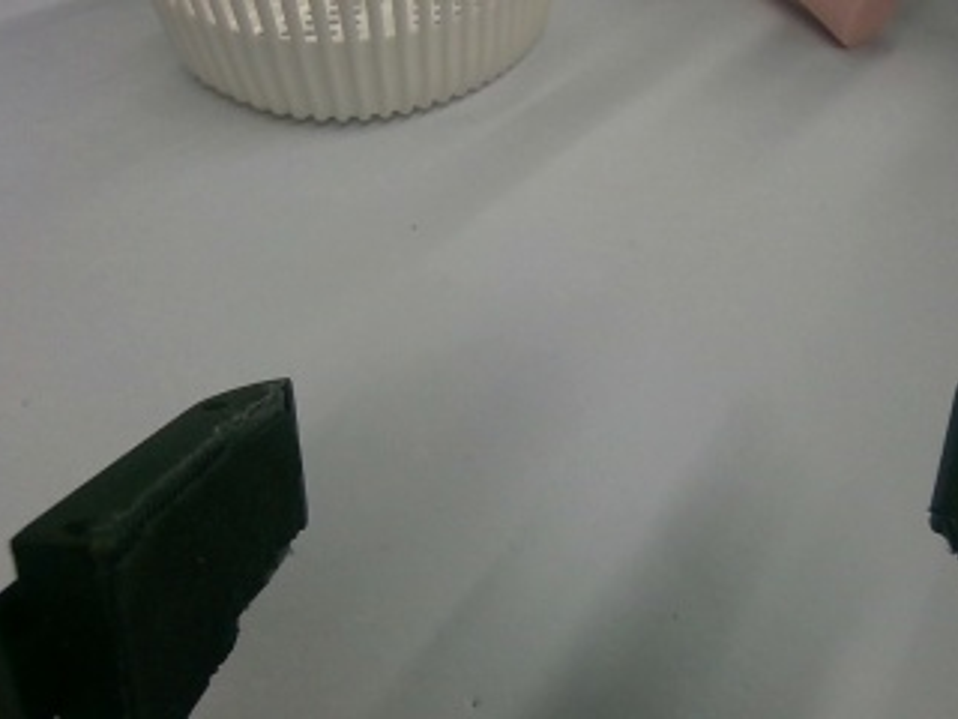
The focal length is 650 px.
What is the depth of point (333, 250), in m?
0.19
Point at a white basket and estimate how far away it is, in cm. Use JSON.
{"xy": [375, 58], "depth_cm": 20.6}
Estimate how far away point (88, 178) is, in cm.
20.1
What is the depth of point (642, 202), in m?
0.22
